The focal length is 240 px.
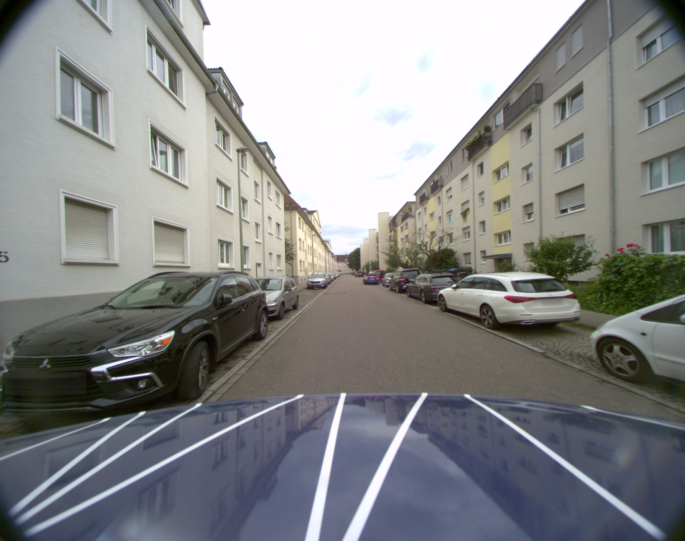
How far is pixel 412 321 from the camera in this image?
8199 mm

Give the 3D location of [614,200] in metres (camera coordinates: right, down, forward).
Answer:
(12.91, -3.49, 11.50)

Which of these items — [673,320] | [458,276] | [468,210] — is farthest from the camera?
[468,210]

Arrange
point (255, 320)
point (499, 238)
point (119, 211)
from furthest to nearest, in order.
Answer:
point (499, 238)
point (119, 211)
point (255, 320)

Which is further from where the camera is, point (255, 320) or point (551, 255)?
point (551, 255)

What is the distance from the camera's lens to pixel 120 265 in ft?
21.7

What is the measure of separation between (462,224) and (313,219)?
28.7 meters

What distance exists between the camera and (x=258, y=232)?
60.8 ft

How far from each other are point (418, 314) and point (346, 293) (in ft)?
32.0

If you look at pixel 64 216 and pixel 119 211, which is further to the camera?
pixel 119 211

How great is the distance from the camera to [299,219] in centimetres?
3394

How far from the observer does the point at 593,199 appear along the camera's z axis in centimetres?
1249

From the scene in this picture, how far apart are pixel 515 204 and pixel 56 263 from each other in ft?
77.6

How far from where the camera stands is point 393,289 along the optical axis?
63.3 ft

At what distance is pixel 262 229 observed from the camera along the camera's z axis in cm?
1900

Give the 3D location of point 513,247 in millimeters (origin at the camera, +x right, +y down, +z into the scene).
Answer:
(13089, -1976, 18544)

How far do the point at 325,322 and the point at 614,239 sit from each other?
14.4m

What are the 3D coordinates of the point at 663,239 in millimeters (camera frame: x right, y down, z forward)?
(13224, -1408, 9947)

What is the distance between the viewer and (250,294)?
5.35 m

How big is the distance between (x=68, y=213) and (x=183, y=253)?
12.6ft

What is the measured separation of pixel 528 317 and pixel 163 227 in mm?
10989

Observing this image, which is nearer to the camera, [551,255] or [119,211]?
[119,211]

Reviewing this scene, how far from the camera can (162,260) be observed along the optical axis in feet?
27.2
